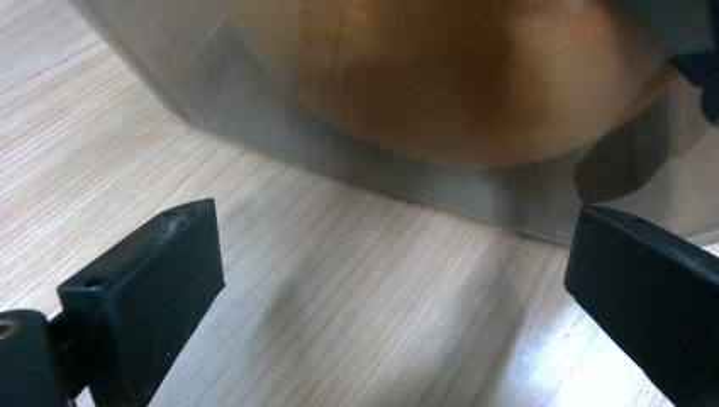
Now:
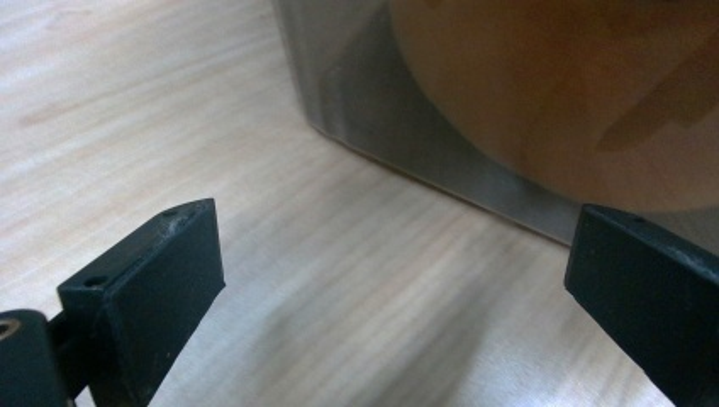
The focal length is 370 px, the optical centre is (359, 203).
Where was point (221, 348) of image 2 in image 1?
hidden
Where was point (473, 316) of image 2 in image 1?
[366, 290]
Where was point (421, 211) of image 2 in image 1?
[307, 188]
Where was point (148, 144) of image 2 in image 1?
[4, 167]
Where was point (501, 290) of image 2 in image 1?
[394, 258]
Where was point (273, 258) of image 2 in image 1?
hidden
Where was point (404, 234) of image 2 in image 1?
[289, 217]
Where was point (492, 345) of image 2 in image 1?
[387, 317]
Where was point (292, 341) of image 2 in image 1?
hidden
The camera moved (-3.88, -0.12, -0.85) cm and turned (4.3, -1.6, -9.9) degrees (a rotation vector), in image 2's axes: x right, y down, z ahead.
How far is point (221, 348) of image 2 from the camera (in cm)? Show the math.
Same point in image 1: hidden, so can't triangulate
Depth by eye ≈ 11.6 cm
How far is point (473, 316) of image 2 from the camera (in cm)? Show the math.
Same point in image 1: (366, 290)
Lens distortion: small
Without the rotation = (366, 290) rotated by (-4.3, 1.6, 9.9) degrees = (359, 321)
Disparity in x = 359 - 473 = -114 px
Pixels from centre = 359 - 359 = 0 px
Depth = (focal length * move right - pixels from centre * move ahead) / disparity = (370 * (-3.88) - 0 * (-0.85)) / (-114) = (-1435.6 - 0) / (-114) = -1435.6 / (-114) = 12.6 cm
